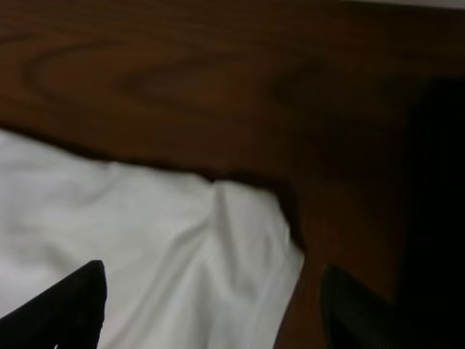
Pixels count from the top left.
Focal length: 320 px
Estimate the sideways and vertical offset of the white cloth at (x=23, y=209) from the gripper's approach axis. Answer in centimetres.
16.5 cm to the left, 7.0 cm down
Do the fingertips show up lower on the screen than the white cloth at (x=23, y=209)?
yes
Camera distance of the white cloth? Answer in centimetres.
27.1 cm
